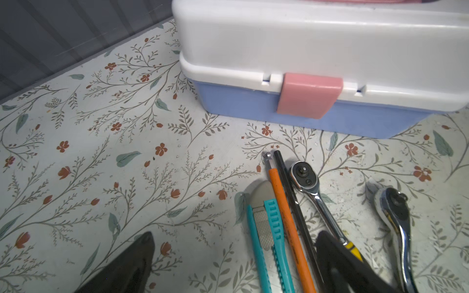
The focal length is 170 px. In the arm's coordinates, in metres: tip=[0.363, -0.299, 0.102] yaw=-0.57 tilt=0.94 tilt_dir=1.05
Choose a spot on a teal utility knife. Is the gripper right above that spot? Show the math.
Teal utility knife: at (264, 219)
Spot straight below the gripper: (239, 239)
Offset right in the picture ≈ 0.026 m
Offset up in the picture ≈ 0.017 m
Picture right, in the arm's axes = (cos(yaw), sin(yaw)) = (cos(-0.57), sin(-0.57)) = (0.842, -0.540)
Picture up, in the arm's axes = (-sin(yaw), cos(yaw)) = (0.540, 0.842)
Move = offset right × picture right + offset up × picture up = 0.026 × (0.842, -0.540) + 0.017 × (0.540, 0.842) = (0.031, 0.000) m
New position = tip + move = (0.363, -0.299) + (0.031, 0.000) = (0.394, -0.299) m
Distance to move = √(0.031² + 0.000²) = 0.031 m
Lined up (within 0.02 m)? 0.031 ≥ 0.02, so no
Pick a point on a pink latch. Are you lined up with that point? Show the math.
Pink latch: at (310, 94)
Spot straight below the gripper: (239, 239)
Offset right in the picture ≈ 0.069 m
Offset up in the picture ≈ 0.107 m
Picture right, in the arm's axes = (cos(yaw), sin(yaw)) = (cos(-0.57), sin(-0.57)) = (0.842, -0.540)
Picture up, in the arm's axes = (-sin(yaw), cos(yaw)) = (0.540, 0.842)
Move = offset right × picture right + offset up × picture up = 0.069 × (0.842, -0.540) + 0.107 × (0.540, 0.842) = (0.116, 0.053) m
New position = tip + move = (0.363, -0.299) + (0.116, 0.053) = (0.479, -0.246) m
Distance to move = √(0.116² + 0.053²) = 0.128 m
Lined up (within 0.02 m)? 0.128 ≥ 0.02, so no
